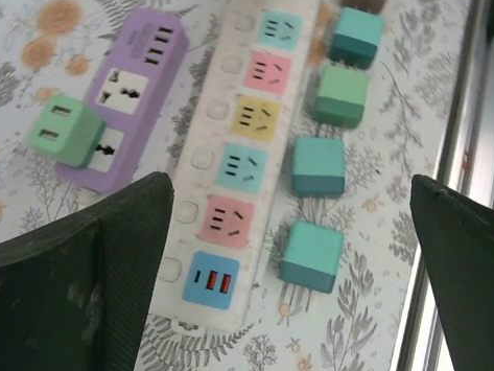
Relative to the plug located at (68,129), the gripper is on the right.
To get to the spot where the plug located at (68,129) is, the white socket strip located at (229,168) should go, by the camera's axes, 10.2 centimeters to the left, 3.0 centimeters up and 4.3 centimeters back.
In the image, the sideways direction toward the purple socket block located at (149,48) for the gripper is left.
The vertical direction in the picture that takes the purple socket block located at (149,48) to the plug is down.
